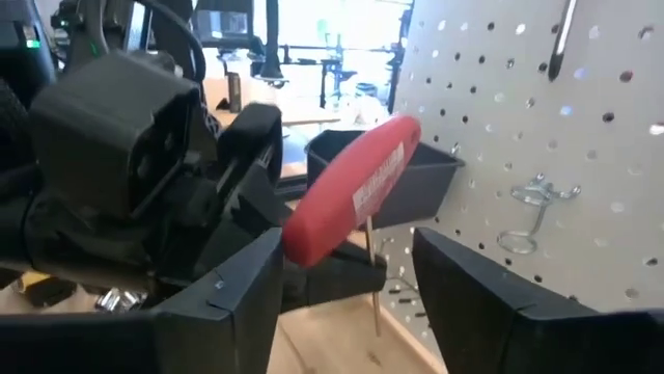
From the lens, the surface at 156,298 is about 5.2 inches away.
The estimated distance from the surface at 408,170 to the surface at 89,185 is 7.5 inches.
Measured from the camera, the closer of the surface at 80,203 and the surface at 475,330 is the surface at 475,330.
